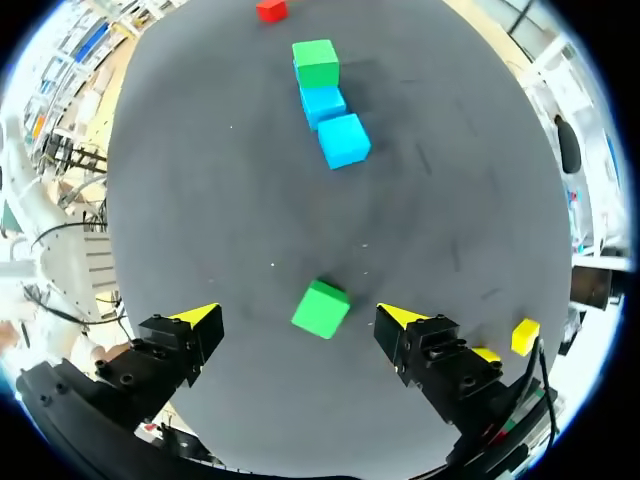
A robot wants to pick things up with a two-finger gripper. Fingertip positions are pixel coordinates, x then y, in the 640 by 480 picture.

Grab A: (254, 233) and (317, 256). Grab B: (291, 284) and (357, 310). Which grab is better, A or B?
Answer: B

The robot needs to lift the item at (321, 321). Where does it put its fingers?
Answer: [[291, 288], [351, 316]]

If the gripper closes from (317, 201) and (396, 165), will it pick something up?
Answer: No

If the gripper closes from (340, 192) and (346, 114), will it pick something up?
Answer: No

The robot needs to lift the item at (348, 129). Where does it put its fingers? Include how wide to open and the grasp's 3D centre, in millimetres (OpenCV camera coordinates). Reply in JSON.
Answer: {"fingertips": [[310, 155], [372, 138]], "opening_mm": 53, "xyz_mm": [29, -69, 157]}

